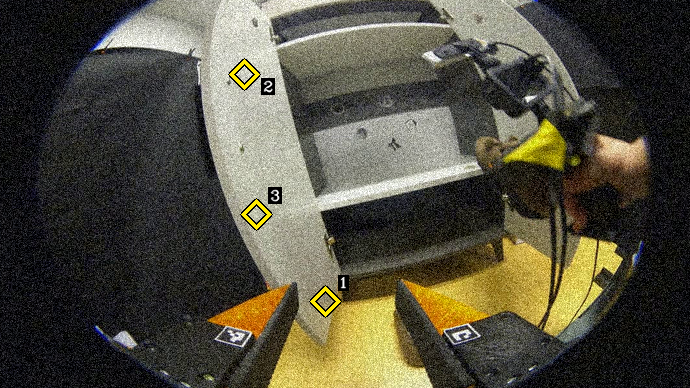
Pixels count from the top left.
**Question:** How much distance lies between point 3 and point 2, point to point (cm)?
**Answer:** 25.1 cm

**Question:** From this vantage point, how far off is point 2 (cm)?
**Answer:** 24.9 cm

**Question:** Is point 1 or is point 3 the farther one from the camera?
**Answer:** point 1

